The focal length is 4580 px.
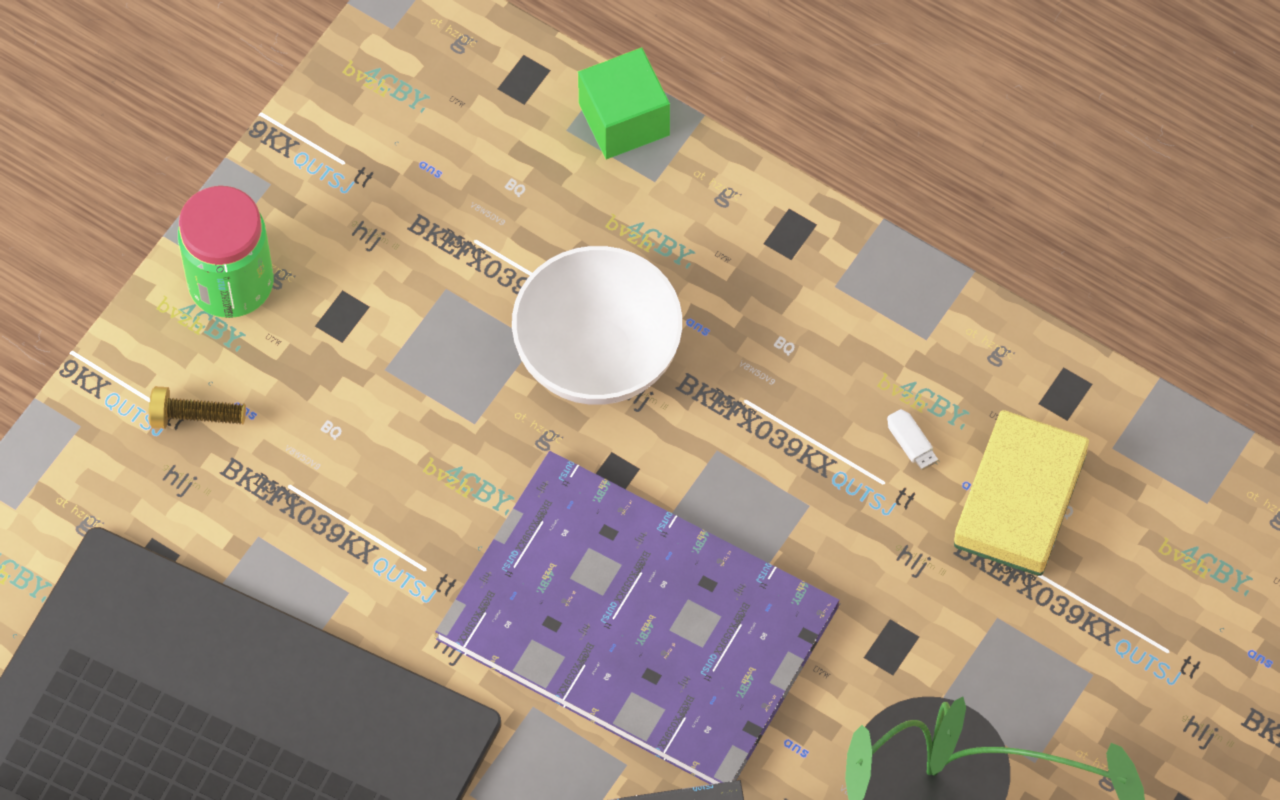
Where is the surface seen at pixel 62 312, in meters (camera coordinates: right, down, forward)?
(-0.536, -0.081, 4.249)

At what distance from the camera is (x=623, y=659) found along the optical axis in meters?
3.216

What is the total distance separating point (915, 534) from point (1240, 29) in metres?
1.247

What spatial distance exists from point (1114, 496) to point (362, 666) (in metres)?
0.553

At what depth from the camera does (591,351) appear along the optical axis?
333.1cm

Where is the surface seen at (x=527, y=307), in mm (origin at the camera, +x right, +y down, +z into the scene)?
(-82, -67, 3316)

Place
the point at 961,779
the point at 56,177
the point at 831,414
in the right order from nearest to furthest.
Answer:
the point at 961,779, the point at 831,414, the point at 56,177

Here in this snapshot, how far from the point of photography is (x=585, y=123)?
3.416 m

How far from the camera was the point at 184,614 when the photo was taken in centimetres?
323.5

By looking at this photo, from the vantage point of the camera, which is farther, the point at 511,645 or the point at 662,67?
the point at 662,67

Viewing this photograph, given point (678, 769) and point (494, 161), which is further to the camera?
point (494, 161)

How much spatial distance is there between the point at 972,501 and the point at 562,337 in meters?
0.326

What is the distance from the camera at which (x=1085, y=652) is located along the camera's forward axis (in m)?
3.233

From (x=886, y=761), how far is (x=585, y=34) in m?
1.426

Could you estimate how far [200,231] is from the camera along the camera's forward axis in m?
3.266

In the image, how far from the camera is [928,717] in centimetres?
310.8

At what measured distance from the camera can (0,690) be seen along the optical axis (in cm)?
321.1

